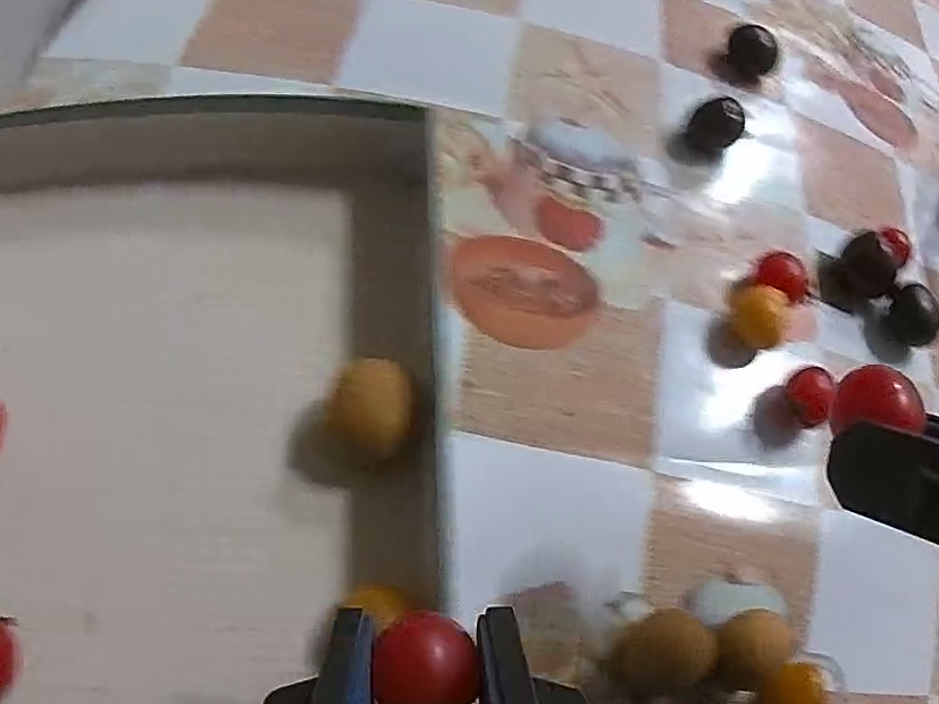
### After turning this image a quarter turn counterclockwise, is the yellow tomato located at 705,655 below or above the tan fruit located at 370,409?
above

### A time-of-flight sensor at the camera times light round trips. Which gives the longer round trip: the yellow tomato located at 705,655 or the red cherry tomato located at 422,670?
the yellow tomato

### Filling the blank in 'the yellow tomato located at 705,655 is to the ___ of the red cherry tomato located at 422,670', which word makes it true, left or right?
right

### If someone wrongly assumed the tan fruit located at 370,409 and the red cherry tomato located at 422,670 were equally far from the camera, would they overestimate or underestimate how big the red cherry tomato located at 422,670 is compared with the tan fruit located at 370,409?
overestimate

